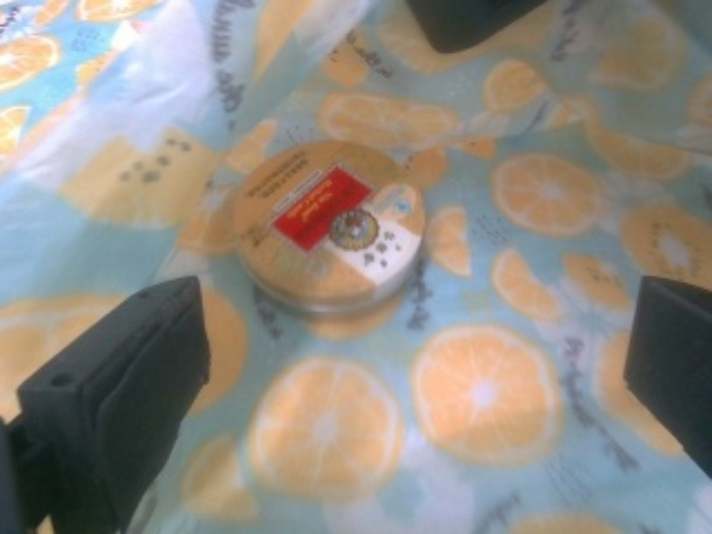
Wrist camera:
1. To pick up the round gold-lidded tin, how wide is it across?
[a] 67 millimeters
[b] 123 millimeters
a
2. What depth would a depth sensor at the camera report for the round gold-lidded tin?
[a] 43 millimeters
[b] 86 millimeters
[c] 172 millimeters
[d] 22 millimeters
c
